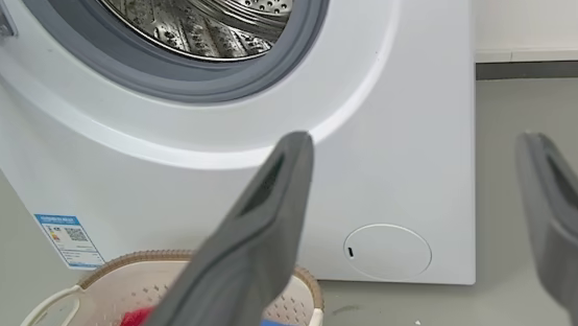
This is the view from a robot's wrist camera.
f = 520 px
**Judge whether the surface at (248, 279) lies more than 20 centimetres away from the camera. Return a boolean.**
false

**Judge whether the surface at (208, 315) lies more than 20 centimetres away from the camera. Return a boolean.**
false

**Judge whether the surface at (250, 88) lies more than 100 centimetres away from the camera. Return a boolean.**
false

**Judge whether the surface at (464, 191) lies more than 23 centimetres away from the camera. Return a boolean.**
true

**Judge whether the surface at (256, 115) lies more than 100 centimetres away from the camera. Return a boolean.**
false

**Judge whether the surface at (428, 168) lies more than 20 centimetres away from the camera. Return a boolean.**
true

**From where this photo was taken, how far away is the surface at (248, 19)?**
~96.1 centimetres

